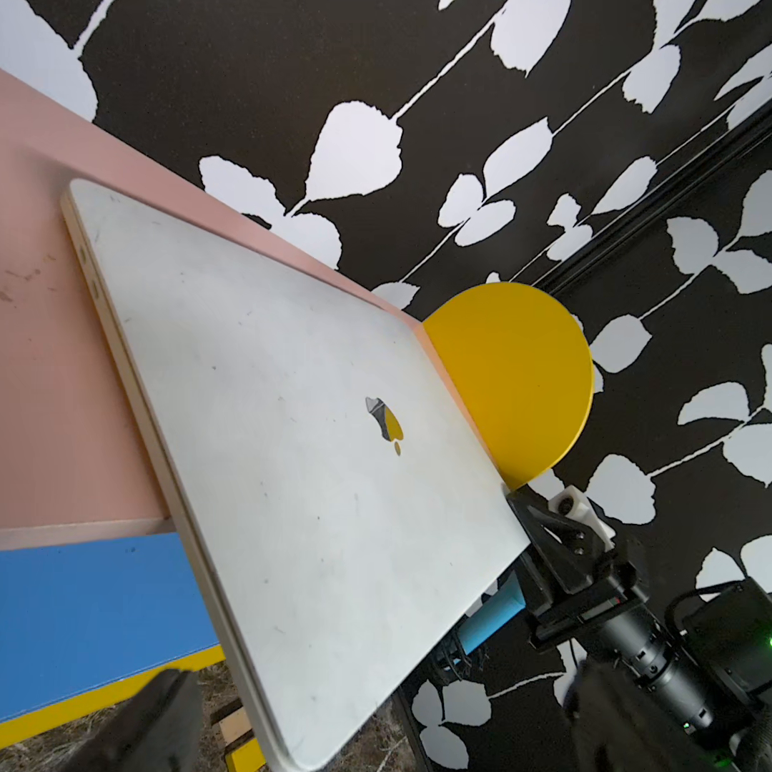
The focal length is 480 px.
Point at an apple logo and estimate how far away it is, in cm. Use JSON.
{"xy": [390, 427], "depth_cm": 29.2}
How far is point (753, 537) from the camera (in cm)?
65.9
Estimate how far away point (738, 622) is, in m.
0.332
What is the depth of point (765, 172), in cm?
69.4
